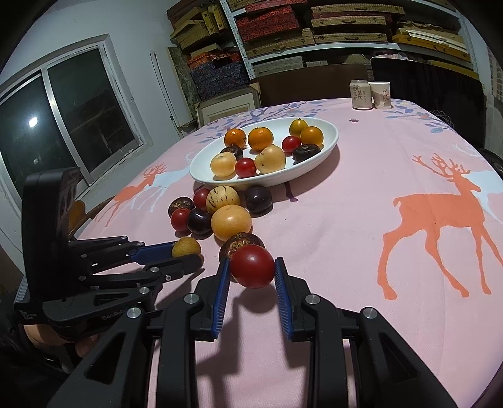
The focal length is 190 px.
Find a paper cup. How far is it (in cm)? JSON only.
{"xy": [379, 88], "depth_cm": 37.7}
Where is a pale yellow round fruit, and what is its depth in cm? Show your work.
Pixel: (231, 220)
Opposite edges: (211, 228), (249, 214)
Span in pixels = √((249 - 211)² + (228 - 214)²) = 40 px
Physical span ≈ 4.1 cm
Depth = focal length · physical span / span in pixels = 190 · 4.1 / 40 = 19.5 cm
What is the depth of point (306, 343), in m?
0.104
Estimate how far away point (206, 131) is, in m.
0.655
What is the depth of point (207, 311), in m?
0.071
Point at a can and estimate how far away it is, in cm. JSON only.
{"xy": [358, 88], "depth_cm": 40.5}
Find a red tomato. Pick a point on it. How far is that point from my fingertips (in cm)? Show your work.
Where the fingertips would meet: at (254, 267), depth ≈ 12.9 cm
Red tomato: at (252, 265), depth ≈ 11.2 cm
Ahead = object depth - fingertip depth = 11.2 - 12.9 = -1.7 cm
Right of the fingertips ≈ -0.2 cm
Down from the fingertips ≈ -0.6 cm
Total distance = √(ahead² + right² + down²) = √((-1.7)² + (-0.2)² + (-0.6)²) = 1.8 cm
